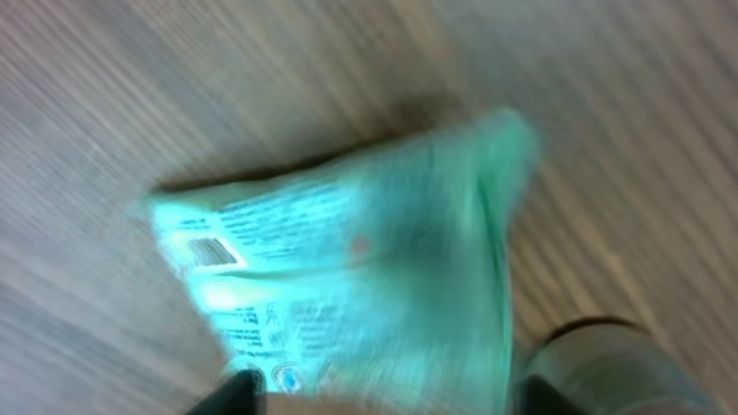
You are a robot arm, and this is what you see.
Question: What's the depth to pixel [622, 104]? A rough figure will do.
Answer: Estimated at 16 centimetres.

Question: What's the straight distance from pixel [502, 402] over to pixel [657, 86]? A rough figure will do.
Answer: Approximately 14 centimetres.

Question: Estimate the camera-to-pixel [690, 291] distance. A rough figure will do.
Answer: 18 centimetres or so.

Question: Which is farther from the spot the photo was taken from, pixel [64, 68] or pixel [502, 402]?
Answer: Looks like pixel [502, 402].

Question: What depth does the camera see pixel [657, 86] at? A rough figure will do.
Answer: Roughly 15 centimetres from the viewpoint.

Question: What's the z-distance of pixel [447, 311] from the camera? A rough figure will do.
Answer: Roughly 18 centimetres.

